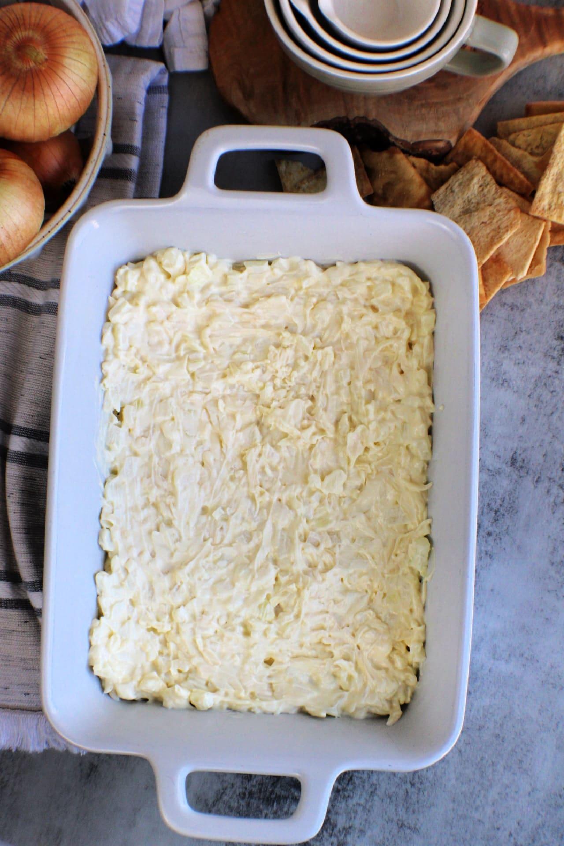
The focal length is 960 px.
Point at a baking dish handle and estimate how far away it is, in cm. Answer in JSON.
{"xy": [278, 142], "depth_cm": 54.9}
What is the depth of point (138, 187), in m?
0.649
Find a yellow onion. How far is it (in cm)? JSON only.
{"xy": [52, 162], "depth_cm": 59.3}
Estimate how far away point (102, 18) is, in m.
0.629
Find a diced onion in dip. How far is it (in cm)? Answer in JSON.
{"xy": [265, 486], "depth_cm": 59.0}
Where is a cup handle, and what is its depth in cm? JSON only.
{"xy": [489, 48], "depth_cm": 57.6}
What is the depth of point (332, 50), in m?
0.576
